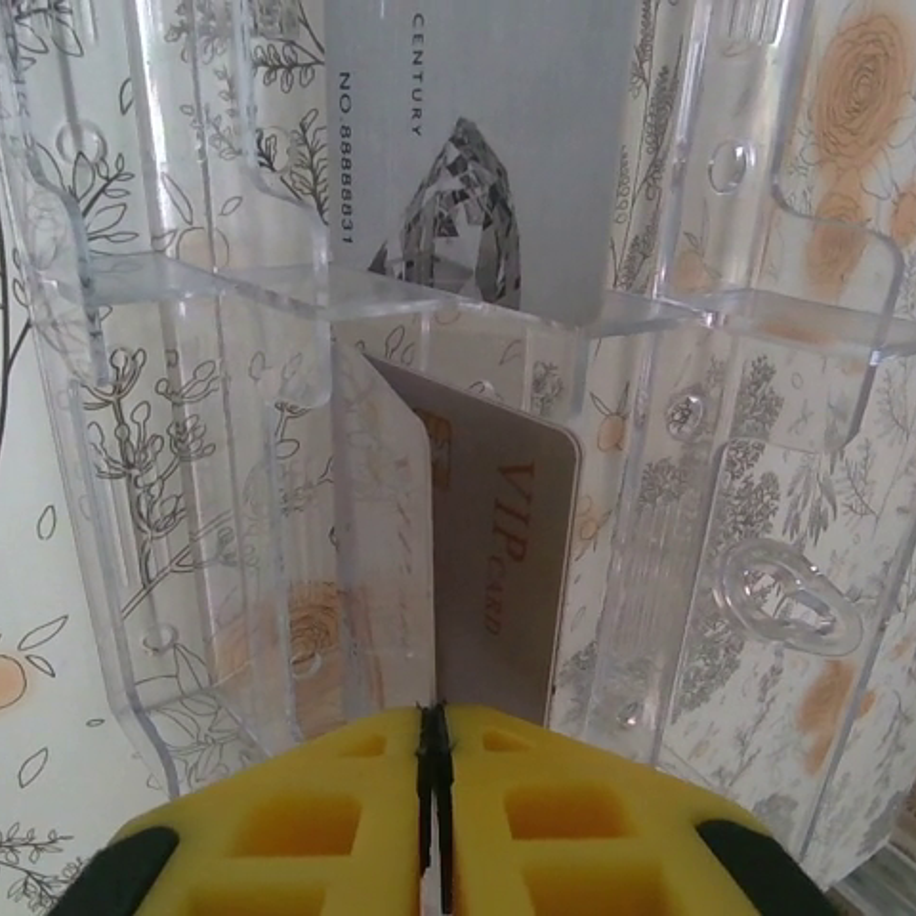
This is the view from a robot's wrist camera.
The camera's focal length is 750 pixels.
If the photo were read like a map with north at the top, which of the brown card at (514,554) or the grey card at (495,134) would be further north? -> the grey card
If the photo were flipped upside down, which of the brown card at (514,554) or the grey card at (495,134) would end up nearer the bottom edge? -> the grey card
